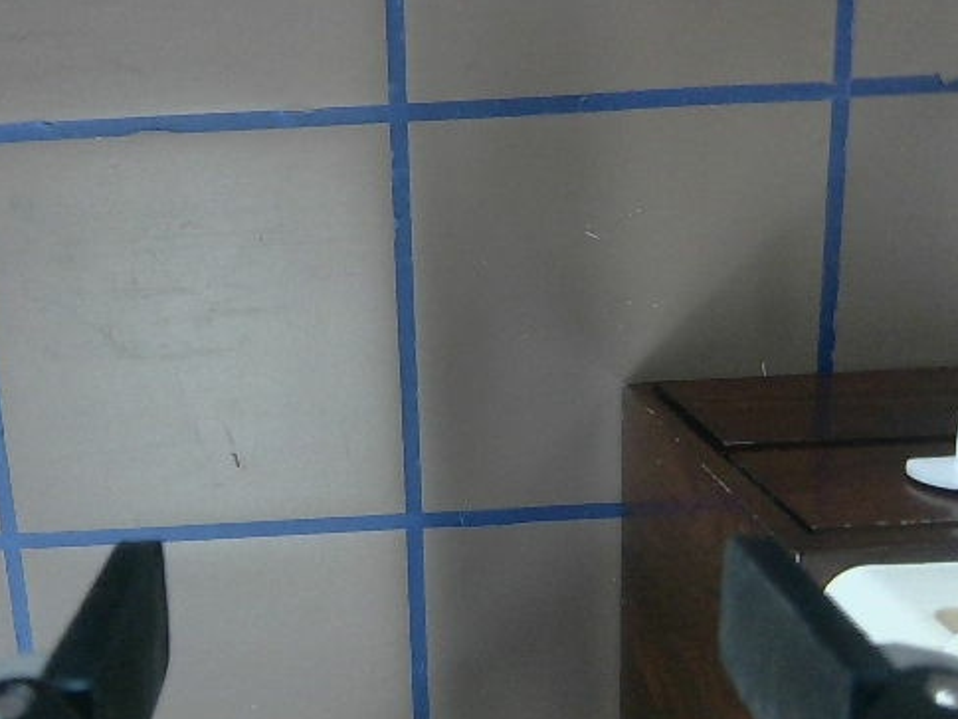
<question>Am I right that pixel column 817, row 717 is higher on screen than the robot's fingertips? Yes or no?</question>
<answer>no</answer>
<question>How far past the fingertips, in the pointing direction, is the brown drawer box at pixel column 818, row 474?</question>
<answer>approximately 9.4 in</answer>
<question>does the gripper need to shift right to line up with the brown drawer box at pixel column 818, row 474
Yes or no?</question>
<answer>yes</answer>
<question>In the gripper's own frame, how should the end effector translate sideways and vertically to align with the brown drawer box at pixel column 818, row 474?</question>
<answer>7.3 in to the right, 1.8 in down</answer>
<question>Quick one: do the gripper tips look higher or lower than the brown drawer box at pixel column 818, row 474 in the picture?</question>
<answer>lower</answer>
